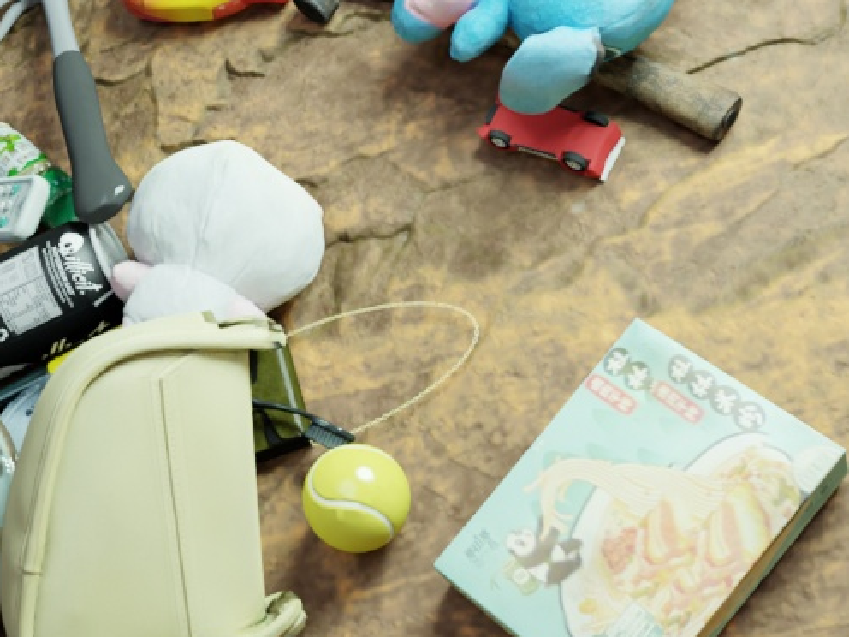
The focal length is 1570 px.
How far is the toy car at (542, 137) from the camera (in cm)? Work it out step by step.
Edge pixels: (493, 112), (618, 153)
Actual span: about 8.7 cm
Apparent span = sqrt((618 - 493)^2 + (153 - 112)^2) = 132 px
Distance = focal length * actual span / apparent span = 1570 * 8.7 / 132 = 103.5 cm
